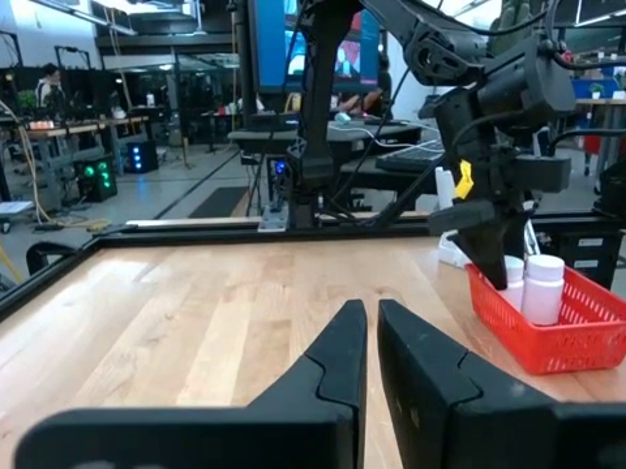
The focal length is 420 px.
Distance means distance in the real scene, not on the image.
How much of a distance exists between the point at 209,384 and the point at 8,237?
3820 mm

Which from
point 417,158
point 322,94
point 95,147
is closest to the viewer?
point 322,94

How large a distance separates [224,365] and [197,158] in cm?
504.1

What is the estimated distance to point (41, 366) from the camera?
0.428 m

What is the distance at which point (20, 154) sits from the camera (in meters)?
4.150

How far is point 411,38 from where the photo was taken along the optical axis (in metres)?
0.463

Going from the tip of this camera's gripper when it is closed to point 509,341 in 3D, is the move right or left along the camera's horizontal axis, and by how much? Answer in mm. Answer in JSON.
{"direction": "right", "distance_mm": 183}

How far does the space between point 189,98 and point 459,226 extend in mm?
5053

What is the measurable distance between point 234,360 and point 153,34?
527.1 cm

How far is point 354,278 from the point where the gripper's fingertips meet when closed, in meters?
0.502

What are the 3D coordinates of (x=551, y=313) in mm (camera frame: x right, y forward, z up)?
(248, 426, -82)

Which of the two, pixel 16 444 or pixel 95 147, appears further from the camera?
pixel 95 147

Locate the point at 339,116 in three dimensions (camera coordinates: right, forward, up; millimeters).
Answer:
(95, 1471, 410)

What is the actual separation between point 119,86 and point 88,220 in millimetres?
1992

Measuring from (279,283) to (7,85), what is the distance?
14.642 ft

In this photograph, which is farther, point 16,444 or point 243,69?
point 243,69

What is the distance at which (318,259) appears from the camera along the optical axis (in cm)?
68.0

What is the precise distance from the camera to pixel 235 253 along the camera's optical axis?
2.368ft

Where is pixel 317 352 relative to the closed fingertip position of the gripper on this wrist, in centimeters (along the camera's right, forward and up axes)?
(-1.4, -3.4, -0.1)

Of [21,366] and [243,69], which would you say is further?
[243,69]

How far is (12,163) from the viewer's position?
4185mm

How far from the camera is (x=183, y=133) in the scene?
194.14 inches

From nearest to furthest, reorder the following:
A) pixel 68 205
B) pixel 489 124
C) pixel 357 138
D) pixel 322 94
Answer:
pixel 489 124 → pixel 322 94 → pixel 357 138 → pixel 68 205

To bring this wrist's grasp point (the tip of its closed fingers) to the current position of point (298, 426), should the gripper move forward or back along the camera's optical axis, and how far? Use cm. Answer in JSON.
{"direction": "back", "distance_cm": 7.4}

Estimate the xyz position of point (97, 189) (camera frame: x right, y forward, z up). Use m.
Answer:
(-2.290, 4.569, 0.478)

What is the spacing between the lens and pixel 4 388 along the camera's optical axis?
1.303 ft

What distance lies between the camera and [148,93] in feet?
16.159
